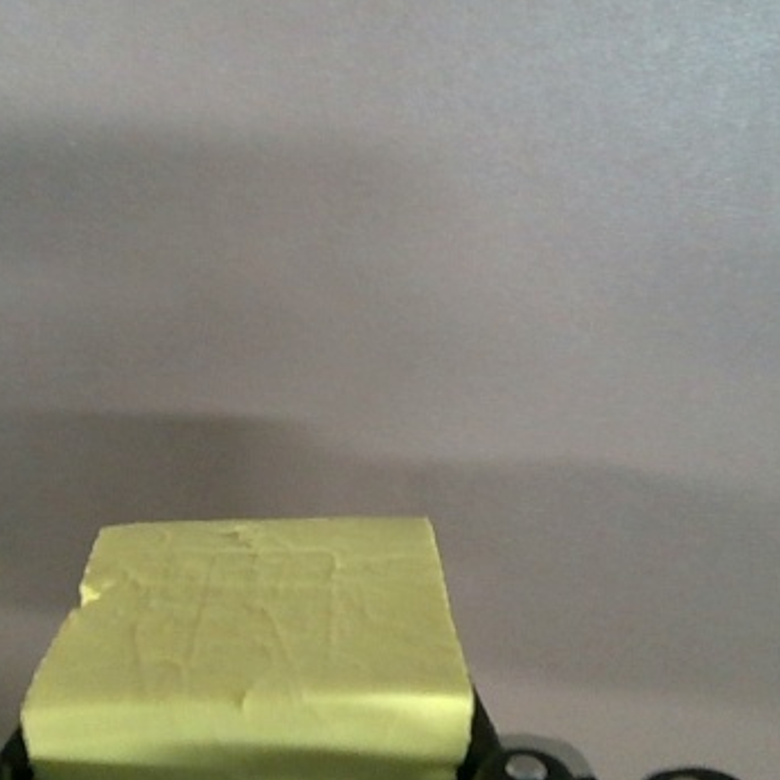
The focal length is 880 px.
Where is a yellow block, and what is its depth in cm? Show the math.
Location: (251, 702)
Edges: (23, 708), (470, 708)
Size in the image = 470 - 23 = 447 px
Actual size: about 5.8 cm
Distance = focal length * actual size / size in the image = 880 * 5.8 / 447 = 11.4 cm
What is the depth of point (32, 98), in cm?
22.6
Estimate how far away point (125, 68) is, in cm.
22.3
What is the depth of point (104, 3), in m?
0.219
